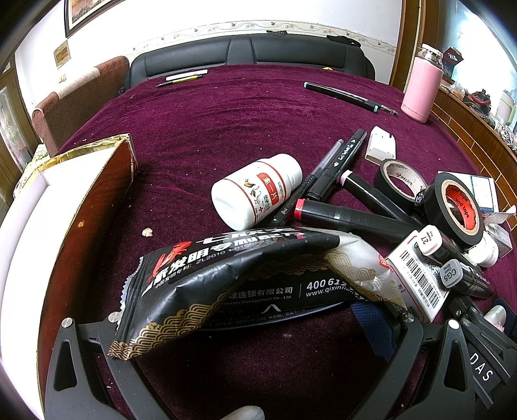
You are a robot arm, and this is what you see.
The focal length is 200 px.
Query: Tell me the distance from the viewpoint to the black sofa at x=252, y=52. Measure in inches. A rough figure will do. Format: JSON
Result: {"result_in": 37}
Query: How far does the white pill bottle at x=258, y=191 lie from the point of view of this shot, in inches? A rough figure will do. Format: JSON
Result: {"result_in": 4}
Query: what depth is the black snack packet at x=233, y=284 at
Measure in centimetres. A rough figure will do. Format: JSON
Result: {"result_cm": 7}
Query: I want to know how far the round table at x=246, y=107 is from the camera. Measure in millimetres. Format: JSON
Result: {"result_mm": 250}
